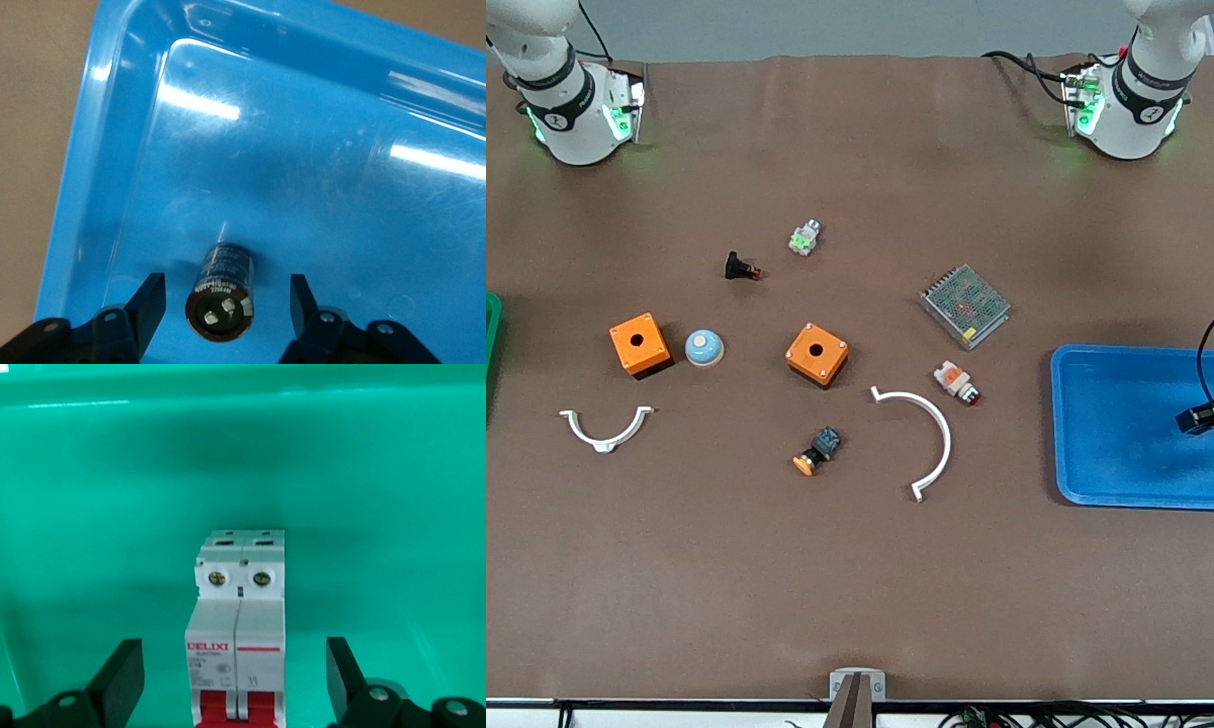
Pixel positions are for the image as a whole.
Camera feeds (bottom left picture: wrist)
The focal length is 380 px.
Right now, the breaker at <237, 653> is 29 millimeters from the gripper tips.
